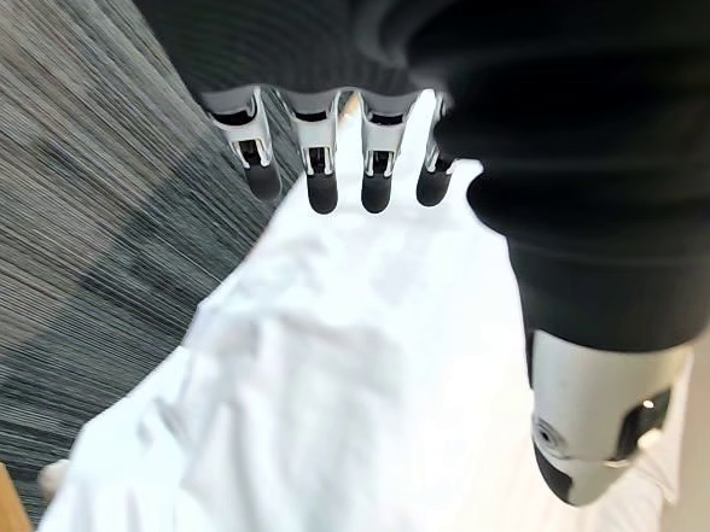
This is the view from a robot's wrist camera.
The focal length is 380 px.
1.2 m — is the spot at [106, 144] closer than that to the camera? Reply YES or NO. YES.
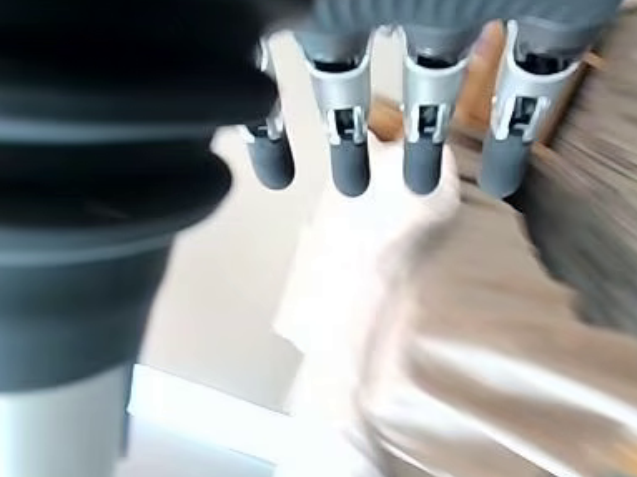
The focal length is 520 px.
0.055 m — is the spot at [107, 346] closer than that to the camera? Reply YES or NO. NO.
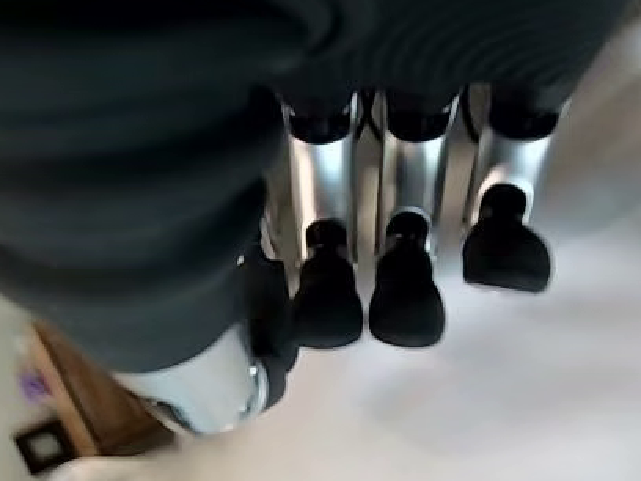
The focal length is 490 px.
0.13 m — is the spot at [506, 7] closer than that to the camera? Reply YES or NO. YES.
